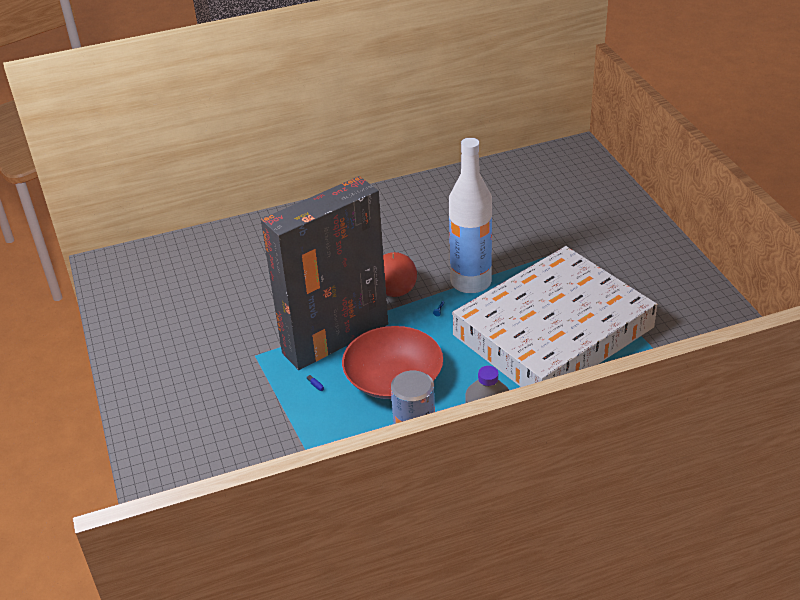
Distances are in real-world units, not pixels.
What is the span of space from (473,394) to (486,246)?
1.300 feet

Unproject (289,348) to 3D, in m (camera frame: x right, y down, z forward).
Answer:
(-0.189, 0.083, 1.889)

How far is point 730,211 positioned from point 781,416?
0.656 m

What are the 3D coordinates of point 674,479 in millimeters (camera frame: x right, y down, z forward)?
(346, 226, 1395)

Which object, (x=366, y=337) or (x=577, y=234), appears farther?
(x=577, y=234)

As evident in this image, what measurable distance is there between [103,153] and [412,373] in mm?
780

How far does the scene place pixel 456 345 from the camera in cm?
192.9

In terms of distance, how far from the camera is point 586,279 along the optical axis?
1962 mm

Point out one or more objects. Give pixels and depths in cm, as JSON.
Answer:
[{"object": "bottle", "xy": [470, 225], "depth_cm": 193.3}, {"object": "bowl", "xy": [389, 358], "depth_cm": 190.5}]

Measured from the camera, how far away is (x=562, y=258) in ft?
6.595

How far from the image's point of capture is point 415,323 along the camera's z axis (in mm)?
1977

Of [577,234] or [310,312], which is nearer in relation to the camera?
[310,312]

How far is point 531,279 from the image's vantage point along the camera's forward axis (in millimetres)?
1969

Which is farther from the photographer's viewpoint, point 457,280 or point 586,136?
point 586,136

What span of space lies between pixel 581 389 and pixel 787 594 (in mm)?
707

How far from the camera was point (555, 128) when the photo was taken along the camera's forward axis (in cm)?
239.5

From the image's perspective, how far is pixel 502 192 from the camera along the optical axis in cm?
227.1

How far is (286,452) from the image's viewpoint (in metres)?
1.759
